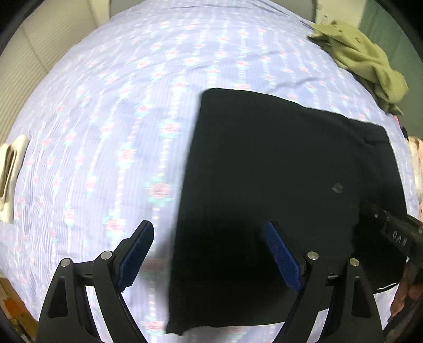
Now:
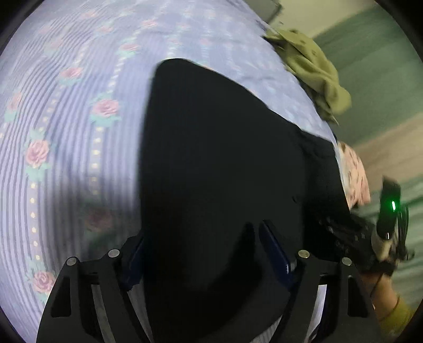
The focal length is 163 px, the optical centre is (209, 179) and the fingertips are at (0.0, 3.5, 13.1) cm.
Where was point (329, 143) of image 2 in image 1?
[380, 128]
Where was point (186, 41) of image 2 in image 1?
[223, 68]
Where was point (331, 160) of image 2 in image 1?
[382, 145]
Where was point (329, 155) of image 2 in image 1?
[380, 140]
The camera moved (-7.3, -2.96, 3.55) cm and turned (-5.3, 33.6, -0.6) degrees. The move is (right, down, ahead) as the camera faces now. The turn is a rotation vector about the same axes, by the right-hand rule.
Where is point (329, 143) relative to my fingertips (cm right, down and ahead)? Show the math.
Same point in image 1: (380, 128)
Lens distortion: too large to triangulate
Estimated depth ≈ 21.2 cm
Right of the camera ≈ 20.1 cm
Down from the camera ≈ -6.0 cm
Offset = (right, down, depth) - fingertips = (20.1, -6.0, 21.2) - (0.0, 3.5, 13.1) = (20.1, -9.5, 8.1) cm
If I closed now, would that point be between the fingertips? no
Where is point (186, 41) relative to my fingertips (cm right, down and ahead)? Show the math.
Same point in image 1: (223, 68)
Lens distortion: too large to triangulate
Estimated depth ≈ 16.6 cm
Right of the camera ≈ -3.2 cm
Down from the camera ≈ -19.6 cm
Offset = (right, down, depth) - fingertips = (-3.2, -19.6, 16.6) - (0.0, 3.5, 13.1) = (-3.2, -23.1, 3.5) cm
If I closed now, would that point be between the fingertips? no
